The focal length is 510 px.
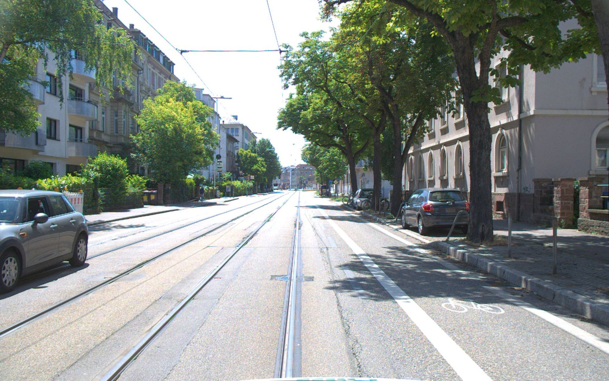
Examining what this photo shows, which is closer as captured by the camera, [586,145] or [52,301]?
[52,301]

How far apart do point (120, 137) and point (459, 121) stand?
3119 centimetres

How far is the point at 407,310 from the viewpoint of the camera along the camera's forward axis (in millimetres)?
6410

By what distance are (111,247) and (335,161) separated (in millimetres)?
54808

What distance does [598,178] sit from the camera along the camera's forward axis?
64.1 ft

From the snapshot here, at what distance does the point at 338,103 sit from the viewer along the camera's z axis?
99.1 ft

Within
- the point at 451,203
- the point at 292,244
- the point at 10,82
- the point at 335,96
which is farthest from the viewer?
the point at 335,96

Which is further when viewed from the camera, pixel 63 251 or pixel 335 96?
pixel 335 96

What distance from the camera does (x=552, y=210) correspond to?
18.1 m

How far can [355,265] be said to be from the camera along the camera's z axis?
10.0 m

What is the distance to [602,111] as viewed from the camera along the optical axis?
19.4m

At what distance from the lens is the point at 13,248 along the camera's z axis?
24.9 feet

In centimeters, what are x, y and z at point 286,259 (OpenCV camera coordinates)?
(-47, 144, 1071)

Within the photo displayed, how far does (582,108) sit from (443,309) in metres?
16.0

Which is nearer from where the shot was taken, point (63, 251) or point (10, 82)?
point (63, 251)

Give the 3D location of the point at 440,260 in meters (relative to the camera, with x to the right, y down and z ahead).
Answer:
(2.84, 1.51, 11.14)

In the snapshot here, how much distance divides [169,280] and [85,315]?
7.42 feet

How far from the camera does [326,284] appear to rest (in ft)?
27.1

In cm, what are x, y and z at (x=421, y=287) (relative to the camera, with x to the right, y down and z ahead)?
(174, 148, 795)

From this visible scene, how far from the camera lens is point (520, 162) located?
67.8 feet

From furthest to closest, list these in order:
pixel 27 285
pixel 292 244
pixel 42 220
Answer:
pixel 292 244 → pixel 42 220 → pixel 27 285

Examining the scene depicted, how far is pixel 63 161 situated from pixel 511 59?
32696 mm

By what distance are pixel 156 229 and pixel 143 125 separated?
30313mm
